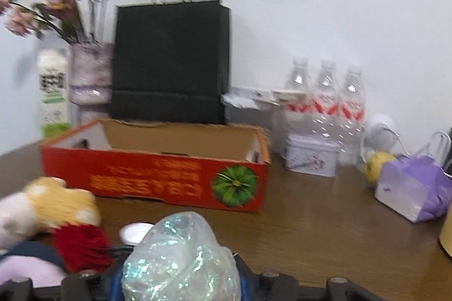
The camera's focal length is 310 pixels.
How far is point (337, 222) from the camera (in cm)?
38.3
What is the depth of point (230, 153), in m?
0.60
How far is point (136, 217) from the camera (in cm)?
38.6
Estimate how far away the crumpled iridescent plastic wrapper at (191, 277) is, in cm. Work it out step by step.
Actual size ≈ 4.1 cm
Edges: (122, 280), (239, 276)
Size in pixels = √((239 − 122)² + (280 − 276)²) = 117 px
Depth = focal length × actual size ÷ size in pixels = 310 × 4.1 ÷ 117 = 10.9 cm
